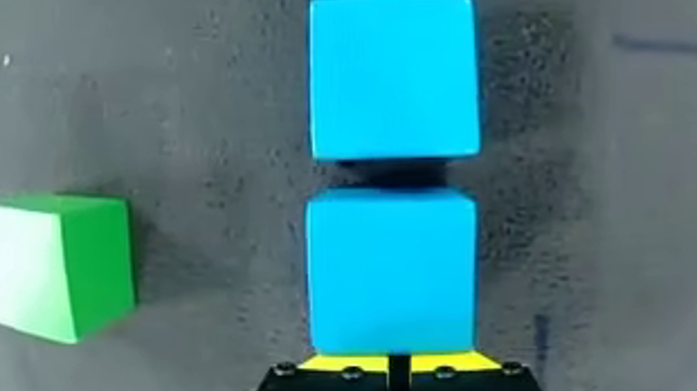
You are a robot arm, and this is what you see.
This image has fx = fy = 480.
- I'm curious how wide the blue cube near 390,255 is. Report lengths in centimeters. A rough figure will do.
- roughly 3 centimeters
